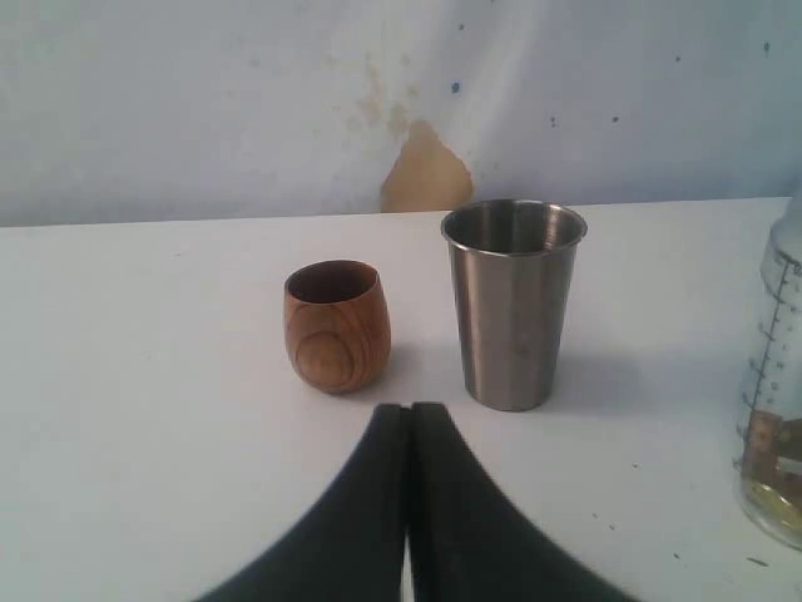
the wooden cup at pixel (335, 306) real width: 6.7 centimetres.
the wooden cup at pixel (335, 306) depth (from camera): 37.8 centimetres.
